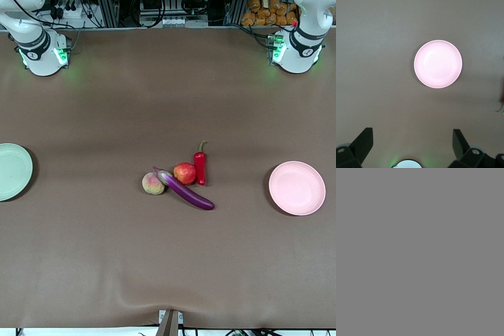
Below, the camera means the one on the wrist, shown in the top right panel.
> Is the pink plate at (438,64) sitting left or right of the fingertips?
right
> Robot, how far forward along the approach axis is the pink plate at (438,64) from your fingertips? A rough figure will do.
about 17 in
